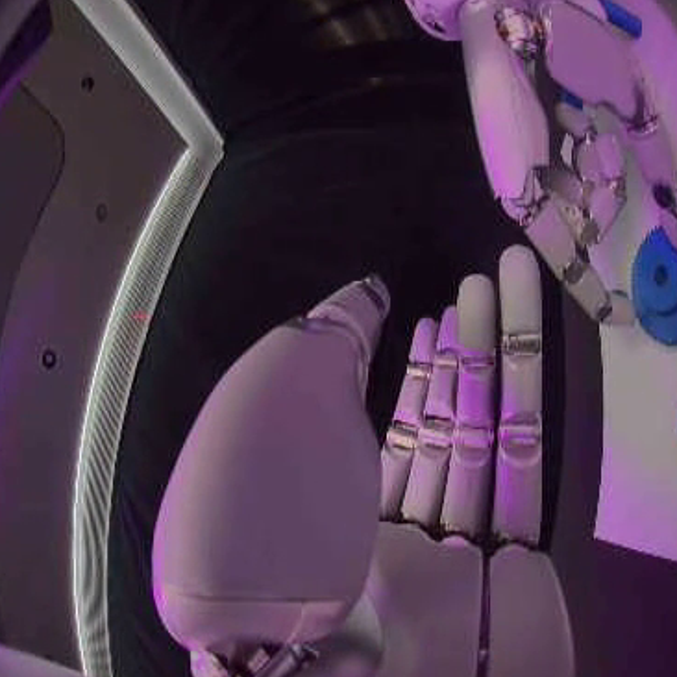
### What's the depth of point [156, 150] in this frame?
Around 106.3 centimeters.

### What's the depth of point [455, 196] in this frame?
Around 69.4 centimeters.

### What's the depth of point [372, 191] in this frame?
Around 81.8 centimeters.

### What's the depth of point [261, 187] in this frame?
Around 107.0 centimeters.

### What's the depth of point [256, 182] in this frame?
Around 110.4 centimeters.

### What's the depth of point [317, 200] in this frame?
Around 90.1 centimeters.

